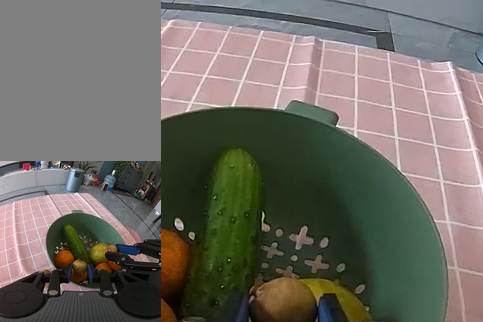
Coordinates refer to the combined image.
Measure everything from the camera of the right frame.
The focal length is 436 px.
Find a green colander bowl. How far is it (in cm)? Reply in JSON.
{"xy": [385, 215], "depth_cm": 24.1}
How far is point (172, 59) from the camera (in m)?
0.424
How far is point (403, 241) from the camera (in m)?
0.227
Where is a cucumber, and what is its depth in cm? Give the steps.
Pixel: (231, 227)
Endpoints: (203, 231), (258, 243)
Size in the image = sqrt((258 - 203)^2 + (243 - 231)^2) = 56 px
True size: about 3.0 cm
Distance = focal length * true size / size in the image = 436 * 3.0 / 56 = 23.4 cm
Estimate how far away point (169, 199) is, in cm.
26.4
